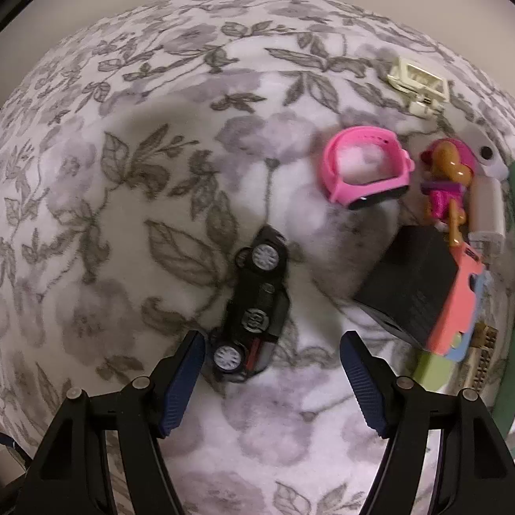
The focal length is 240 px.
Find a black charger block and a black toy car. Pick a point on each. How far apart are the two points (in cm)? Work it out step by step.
Black charger block: pixel (405, 292), depth ≈ 9.5 cm
Black toy car: pixel (242, 347), depth ≈ 9.8 cm
Gap in the image plane ≈ 7.4 cm
Depth gap = 9.8 - 9.5 = 0.3 cm
Total distance = √(gap in the image plane² + depth gap²) = √(7.4² + 0.3²) = 7.4 cm
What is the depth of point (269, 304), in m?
0.101
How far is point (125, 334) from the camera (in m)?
0.123
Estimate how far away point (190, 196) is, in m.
0.133
